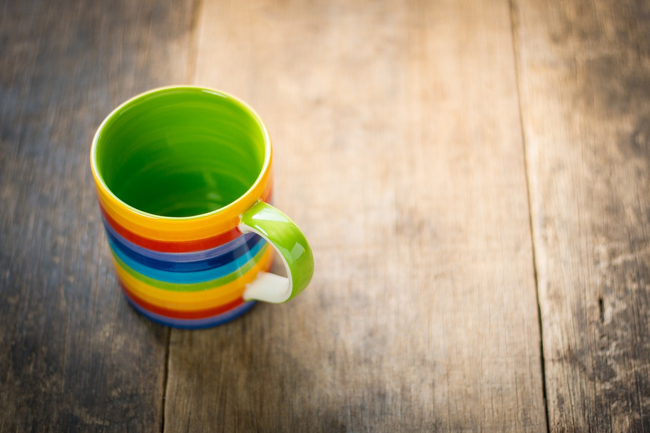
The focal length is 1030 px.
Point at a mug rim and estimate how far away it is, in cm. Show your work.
Location: (166, 90)
Endpoints: (90, 159), (269, 145)
Apparent size = sqrt((269 - 90)^2 + (159 - 145)^2) = 180 px
Actual size ≈ 8.1 cm
Depth = focal length * actual size / apparent size = 1030 * 8.1 / 180 = 46.4 cm
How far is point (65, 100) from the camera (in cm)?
59.1
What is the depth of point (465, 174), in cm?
56.9
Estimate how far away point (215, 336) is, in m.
0.509
